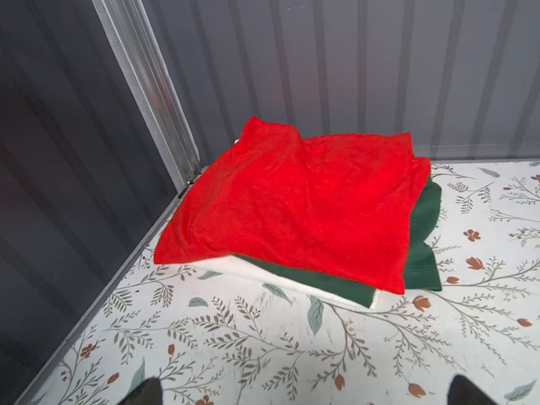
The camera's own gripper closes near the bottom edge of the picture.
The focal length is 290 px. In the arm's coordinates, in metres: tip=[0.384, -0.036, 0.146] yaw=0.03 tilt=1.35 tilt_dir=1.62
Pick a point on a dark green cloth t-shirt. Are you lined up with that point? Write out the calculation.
Dark green cloth t-shirt: pixel (420, 238)
Going straight down, the gripper lands: below the picture
Error right in the picture ≈ 0.109 m
Error up in the picture ≈ 0.175 m
Picture right, in the arm's axes = (cos(yaw), sin(yaw)) = (cos(0.03), sin(0.03)) = (1.000, 0.030)
Picture up, in the arm's axes = (-sin(yaw), cos(yaw)) = (-0.030, 1.000)
Move = error right × picture right + error up × picture up = 0.109 × (1.000, 0.030) + 0.175 × (-0.030, 1.000) = (0.104, 0.178) m
Goal = tip + move = (0.384, -0.036) + (0.104, 0.178) = (0.488, 0.142) m
Distance to move = √(0.104² + 0.178²) = 0.206 m
Lined up (within 0.02 m)? 0.206 ≥ 0.02, so no
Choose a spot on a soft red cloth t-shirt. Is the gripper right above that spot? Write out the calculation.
Soft red cloth t-shirt: pixel (292, 207)
Going straight down, the gripper lands: below the picture
Error right in the picture ≈ -0.017 m
Error up in the picture ≈ 0.210 m
Picture right, in the arm's axes = (cos(yaw), sin(yaw)) = (cos(0.03), sin(0.03)) = (1.000, 0.030)
Picture up, in the arm's axes = (-sin(yaw), cos(yaw)) = (-0.030, 1.000)
Move = error right × picture right + error up × picture up = -0.017 × (1.000, 0.030) + 0.210 × (-0.030, 1.000) = (-0.023, 0.209) m
Goal = tip + move = (0.384, -0.036) + (-0.023, 0.209) = (0.361, 0.173) m
Distance to move = √((-0.023)² + 0.209²) = 0.210 m
Lined up (within 0.02 m)? 0.210 ≥ 0.02, so no
